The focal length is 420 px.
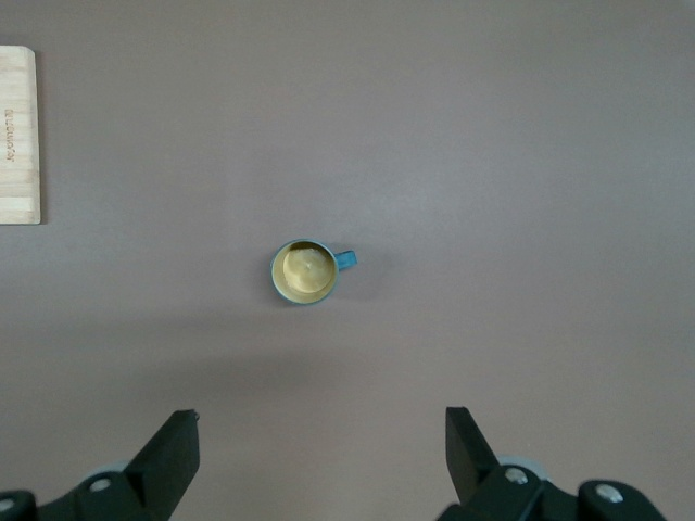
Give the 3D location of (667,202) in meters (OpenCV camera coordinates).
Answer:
(0.470, -0.089, 0.617)

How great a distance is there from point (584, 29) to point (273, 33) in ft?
1.47

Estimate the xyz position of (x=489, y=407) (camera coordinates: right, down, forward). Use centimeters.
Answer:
(20.6, 21.6, 62.1)

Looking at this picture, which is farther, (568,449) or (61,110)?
(568,449)

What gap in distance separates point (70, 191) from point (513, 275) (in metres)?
0.65

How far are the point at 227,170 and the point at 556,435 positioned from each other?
0.62 metres

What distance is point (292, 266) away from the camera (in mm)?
591

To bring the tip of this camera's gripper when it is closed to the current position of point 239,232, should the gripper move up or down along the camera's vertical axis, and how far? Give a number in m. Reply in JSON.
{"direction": "up", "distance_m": 0.102}

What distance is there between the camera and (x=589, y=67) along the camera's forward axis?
1.985 ft

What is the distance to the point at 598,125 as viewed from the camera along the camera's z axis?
1.998 feet

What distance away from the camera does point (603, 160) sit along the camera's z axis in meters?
0.61

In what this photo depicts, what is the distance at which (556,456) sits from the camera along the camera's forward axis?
62.8 centimetres

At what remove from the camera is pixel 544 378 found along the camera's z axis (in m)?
0.62

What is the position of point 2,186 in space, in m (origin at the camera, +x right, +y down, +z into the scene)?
(-0.477, -0.104, 0.571)

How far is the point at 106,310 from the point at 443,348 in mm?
488

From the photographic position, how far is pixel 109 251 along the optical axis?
59.3 centimetres

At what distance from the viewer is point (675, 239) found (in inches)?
24.41

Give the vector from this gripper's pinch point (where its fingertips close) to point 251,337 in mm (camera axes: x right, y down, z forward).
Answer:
(-132, 48, 441)

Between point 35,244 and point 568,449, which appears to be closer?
point 35,244

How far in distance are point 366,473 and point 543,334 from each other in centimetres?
33.3

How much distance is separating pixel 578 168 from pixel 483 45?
22.6 centimetres

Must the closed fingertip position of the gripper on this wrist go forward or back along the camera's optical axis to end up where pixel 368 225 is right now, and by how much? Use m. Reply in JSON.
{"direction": "forward", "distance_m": 0.440}

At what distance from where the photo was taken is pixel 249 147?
0.59 m

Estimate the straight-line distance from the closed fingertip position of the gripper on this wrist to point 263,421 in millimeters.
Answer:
493
